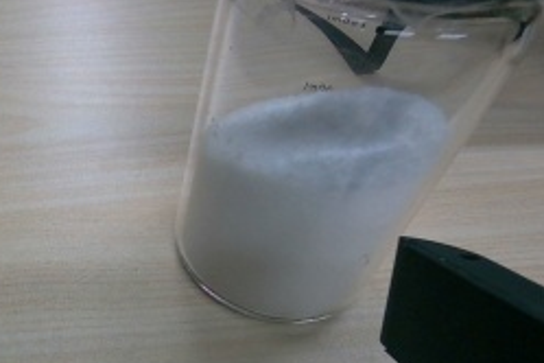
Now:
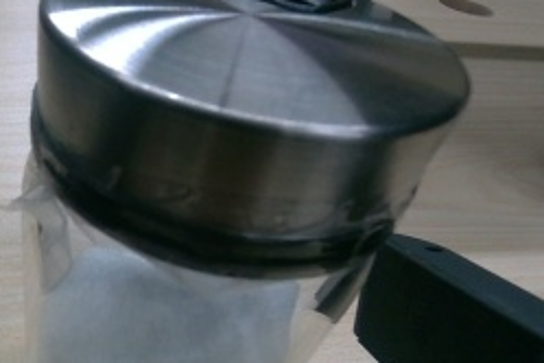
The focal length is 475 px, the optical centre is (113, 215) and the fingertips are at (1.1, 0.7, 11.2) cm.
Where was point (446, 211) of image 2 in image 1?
[532, 111]
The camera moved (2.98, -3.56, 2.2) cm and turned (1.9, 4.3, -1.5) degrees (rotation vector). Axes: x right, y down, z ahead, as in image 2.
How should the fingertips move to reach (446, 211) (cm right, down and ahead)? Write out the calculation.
Match in image 1: (532, 111)
Lens distortion: small
Without the rotation = (532, 111) rotated by (-1.9, -4.3, 1.5) degrees = (472, 143)
Disparity in y = 143 − 211 = -68 px
Pixels from centre = 143 − 215 = -72 px
Depth = (focal length × move down − pixels from centre × move ahead) / disparity = (475 × (-3.56) − (-72) × 2.2) / (-68) = (-1691 − (-158.4)) / (-68) = -1532.6 / (-68) = 22.5 cm
Right of the camera ≈ 16.0 cm
Down from the camera ≈ -0.2 cm
Offset = (right, down, depth) − fingertips = (16.0, -0.2, 22.5) − (1.1, 0.7, 11.2) = (14.9, -0.9, 11.3) cm
Between the fingers? no
